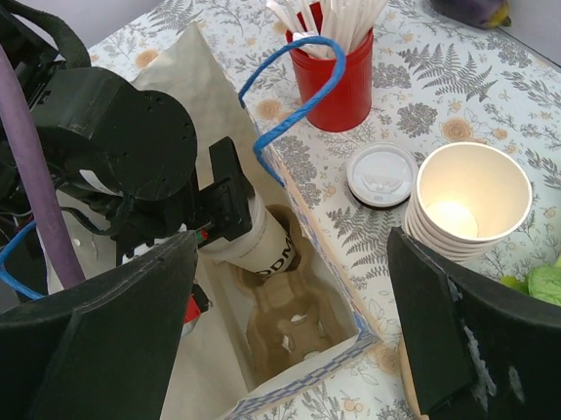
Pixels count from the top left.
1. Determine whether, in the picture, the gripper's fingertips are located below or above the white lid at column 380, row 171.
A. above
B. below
B
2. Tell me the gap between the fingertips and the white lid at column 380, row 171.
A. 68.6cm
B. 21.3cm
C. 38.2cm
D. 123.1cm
C
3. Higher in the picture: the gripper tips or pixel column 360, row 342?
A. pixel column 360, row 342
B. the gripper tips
B
